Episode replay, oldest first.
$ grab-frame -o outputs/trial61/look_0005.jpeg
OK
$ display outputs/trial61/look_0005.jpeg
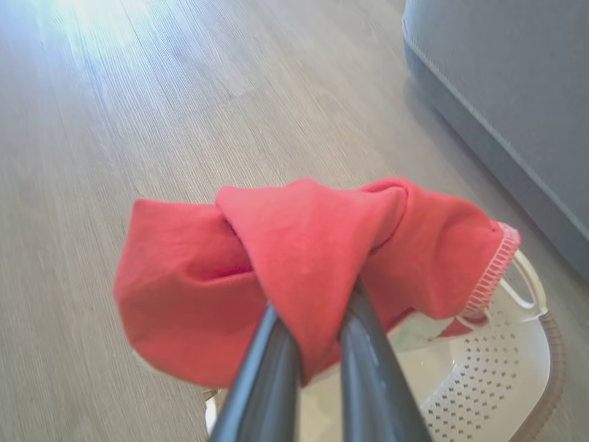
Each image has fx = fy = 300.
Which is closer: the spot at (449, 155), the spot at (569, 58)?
The spot at (569, 58), it seems.

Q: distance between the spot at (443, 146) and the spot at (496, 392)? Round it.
They're about 39 cm apart.

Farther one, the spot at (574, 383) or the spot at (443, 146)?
Probably the spot at (443, 146).

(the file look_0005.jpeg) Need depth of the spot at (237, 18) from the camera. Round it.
Around 70 cm.

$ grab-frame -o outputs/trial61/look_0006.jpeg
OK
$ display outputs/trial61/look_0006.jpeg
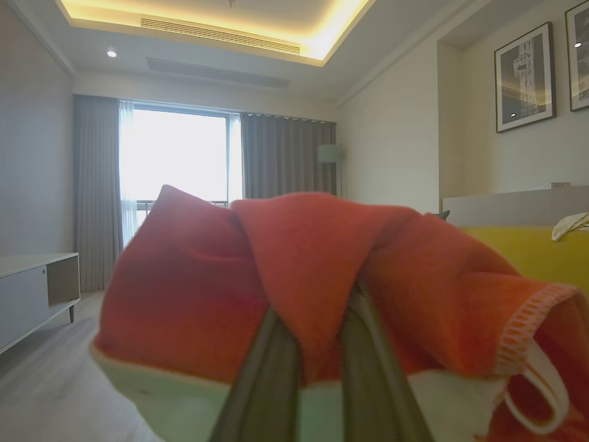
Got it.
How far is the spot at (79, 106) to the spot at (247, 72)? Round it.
Approximately 154 cm.

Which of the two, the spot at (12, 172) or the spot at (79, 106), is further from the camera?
I'd go with the spot at (79, 106).

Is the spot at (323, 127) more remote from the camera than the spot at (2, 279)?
yes

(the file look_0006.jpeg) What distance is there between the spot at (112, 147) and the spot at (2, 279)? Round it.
The distance is about 184 cm.

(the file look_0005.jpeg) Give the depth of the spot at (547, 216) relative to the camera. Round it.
34 cm from the camera.

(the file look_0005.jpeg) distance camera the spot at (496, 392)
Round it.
Its depth is about 30 cm.

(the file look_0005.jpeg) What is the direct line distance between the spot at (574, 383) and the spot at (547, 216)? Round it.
25 cm

